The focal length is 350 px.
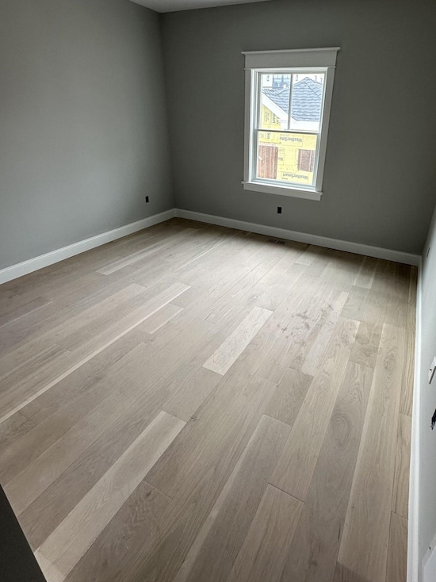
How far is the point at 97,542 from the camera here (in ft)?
4.43

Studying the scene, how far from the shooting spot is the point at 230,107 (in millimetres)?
4344

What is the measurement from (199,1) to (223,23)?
33 cm

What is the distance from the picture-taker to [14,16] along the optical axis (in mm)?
3006

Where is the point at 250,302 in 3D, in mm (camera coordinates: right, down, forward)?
(281, 102, 3088)

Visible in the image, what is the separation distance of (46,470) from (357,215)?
372 cm

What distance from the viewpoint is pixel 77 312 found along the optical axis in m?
2.93

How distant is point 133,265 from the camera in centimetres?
383

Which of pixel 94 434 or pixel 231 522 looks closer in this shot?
pixel 231 522

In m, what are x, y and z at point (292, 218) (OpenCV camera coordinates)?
(0.92, -0.90, 4.42)

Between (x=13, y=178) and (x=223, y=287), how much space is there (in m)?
2.18

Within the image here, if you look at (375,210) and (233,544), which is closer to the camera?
(233,544)

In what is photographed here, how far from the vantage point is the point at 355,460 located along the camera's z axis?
5.53ft

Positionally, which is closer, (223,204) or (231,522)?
(231,522)

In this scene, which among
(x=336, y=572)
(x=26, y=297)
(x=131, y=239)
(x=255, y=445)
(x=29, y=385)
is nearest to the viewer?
(x=336, y=572)

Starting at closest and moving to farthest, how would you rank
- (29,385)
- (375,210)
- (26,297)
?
(29,385) → (26,297) → (375,210)

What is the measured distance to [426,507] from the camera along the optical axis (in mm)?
1249

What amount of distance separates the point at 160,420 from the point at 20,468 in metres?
0.68

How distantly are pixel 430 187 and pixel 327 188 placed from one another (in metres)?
1.02

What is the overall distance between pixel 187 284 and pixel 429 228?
8.14 feet

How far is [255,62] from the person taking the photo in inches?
155

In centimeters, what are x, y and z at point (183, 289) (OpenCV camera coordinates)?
(-32, -1, 331)

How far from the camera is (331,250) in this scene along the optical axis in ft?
13.8
